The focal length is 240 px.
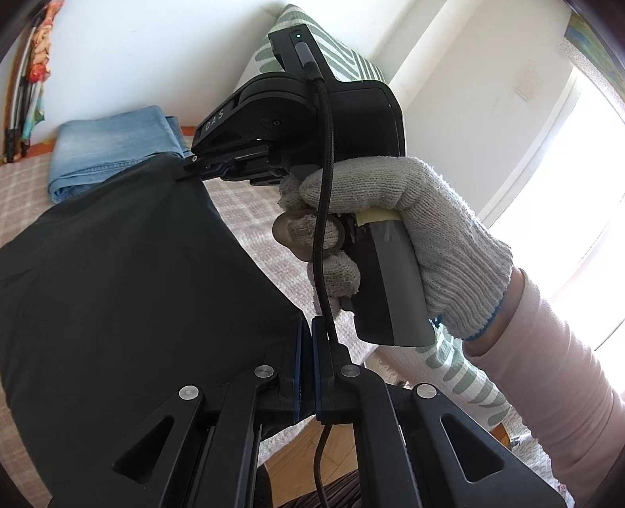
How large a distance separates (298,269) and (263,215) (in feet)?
0.38

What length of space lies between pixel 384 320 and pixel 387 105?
110 millimetres

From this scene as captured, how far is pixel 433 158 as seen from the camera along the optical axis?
42.40 inches

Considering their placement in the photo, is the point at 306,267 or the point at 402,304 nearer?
the point at 402,304

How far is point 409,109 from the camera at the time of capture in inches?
41.37

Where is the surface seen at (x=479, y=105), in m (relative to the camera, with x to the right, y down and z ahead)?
(0.850, -0.756, 0.838)

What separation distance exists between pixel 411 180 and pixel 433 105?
1.28 metres

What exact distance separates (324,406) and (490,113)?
139.4cm

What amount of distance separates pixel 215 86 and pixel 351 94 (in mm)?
609

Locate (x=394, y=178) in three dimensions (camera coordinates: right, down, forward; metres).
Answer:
(0.038, -0.035, 0.104)

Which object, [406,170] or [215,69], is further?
[215,69]

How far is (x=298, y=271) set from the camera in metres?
0.33

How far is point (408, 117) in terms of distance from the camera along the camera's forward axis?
3.521 ft

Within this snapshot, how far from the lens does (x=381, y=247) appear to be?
4.63 inches

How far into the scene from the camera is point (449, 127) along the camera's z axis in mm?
974

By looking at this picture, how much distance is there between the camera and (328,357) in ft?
0.26

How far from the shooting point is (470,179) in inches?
39.70

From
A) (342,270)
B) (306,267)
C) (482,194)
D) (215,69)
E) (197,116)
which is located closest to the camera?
(342,270)

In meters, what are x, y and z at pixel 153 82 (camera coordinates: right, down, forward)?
(-0.365, -0.402, 0.366)

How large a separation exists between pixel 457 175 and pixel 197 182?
1.24m

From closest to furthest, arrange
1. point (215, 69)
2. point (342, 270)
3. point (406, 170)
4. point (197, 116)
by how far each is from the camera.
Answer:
point (406, 170), point (342, 270), point (215, 69), point (197, 116)

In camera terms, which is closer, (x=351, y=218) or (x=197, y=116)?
(x=351, y=218)

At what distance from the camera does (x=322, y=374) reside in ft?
0.23
